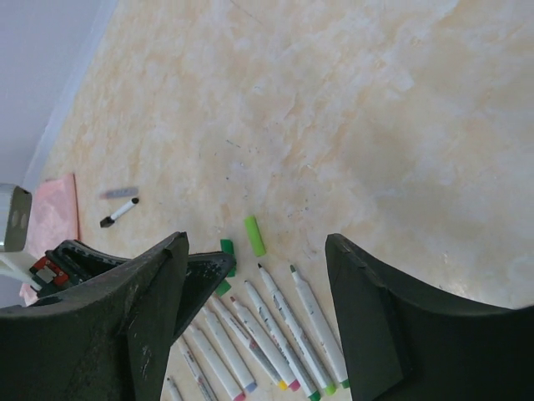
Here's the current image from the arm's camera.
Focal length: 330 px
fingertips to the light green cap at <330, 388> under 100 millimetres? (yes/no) no
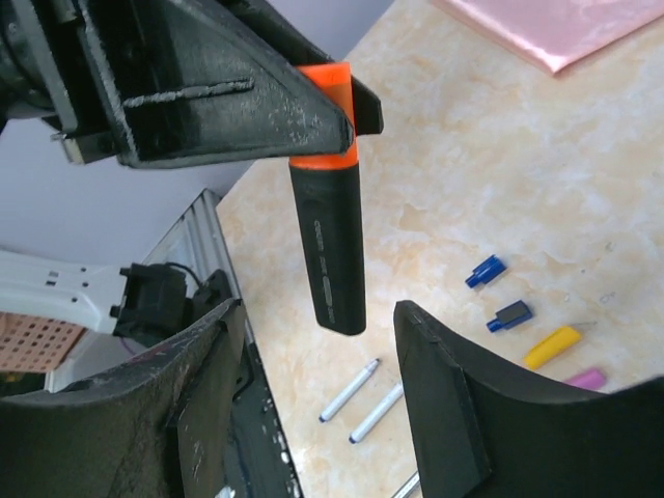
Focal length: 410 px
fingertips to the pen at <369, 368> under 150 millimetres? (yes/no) no
